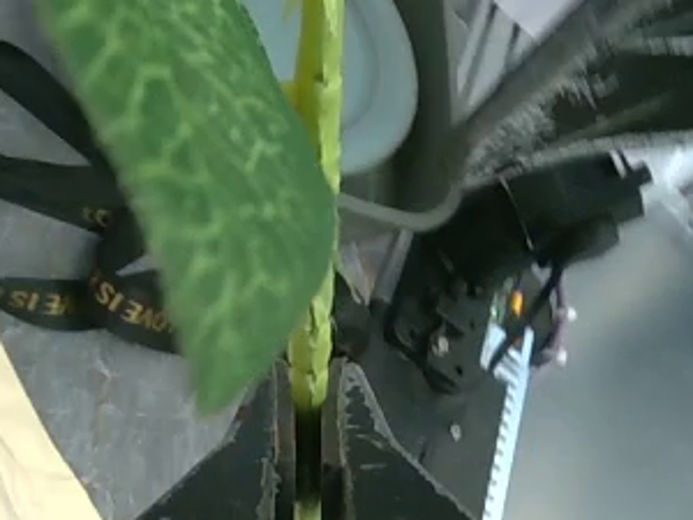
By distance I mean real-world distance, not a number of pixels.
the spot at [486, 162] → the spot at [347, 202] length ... 33cm
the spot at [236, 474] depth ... 9cm
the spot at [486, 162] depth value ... 16cm
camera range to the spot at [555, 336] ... 66cm
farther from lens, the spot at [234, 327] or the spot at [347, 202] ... the spot at [347, 202]
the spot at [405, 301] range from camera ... 56cm
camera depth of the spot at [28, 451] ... 38cm
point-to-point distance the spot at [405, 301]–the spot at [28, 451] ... 25cm
